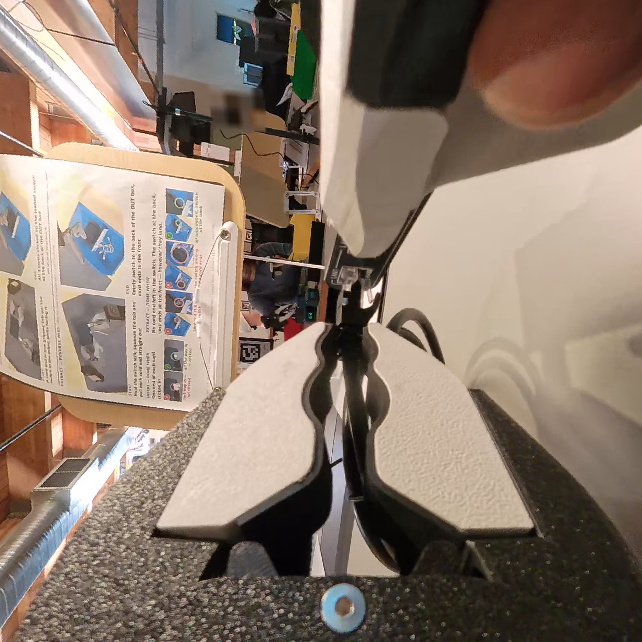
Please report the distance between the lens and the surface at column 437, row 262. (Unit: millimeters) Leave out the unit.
268
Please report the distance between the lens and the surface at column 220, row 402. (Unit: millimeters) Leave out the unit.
90
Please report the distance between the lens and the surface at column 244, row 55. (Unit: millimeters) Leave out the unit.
3920
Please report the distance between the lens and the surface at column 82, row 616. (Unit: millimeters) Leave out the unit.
51
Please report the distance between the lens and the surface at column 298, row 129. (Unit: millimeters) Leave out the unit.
1831
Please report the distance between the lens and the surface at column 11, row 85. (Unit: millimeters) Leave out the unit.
3791
